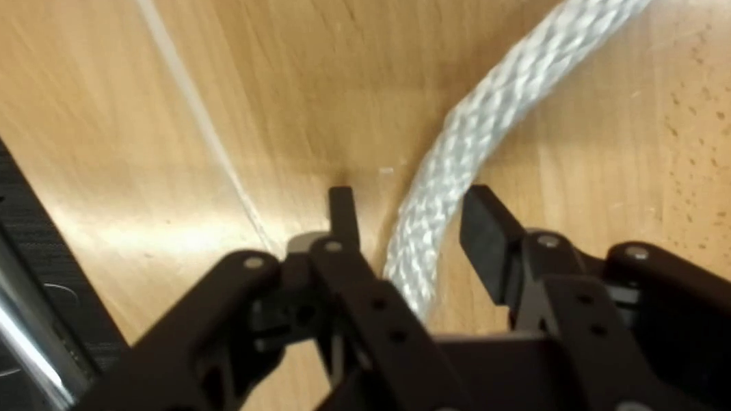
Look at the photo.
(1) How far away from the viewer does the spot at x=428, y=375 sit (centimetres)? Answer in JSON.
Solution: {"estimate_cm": 7.6}
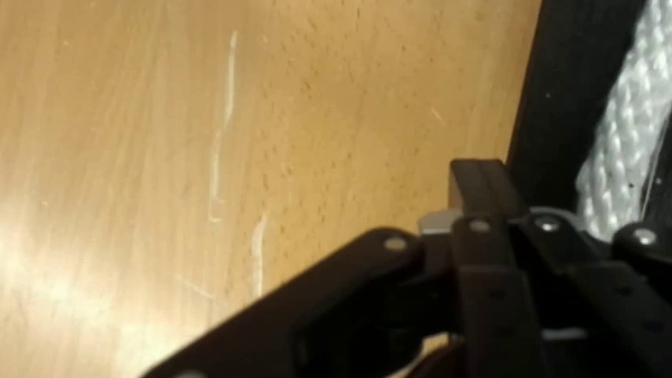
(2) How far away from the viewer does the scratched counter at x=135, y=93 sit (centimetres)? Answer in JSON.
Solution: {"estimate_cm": 24.7}
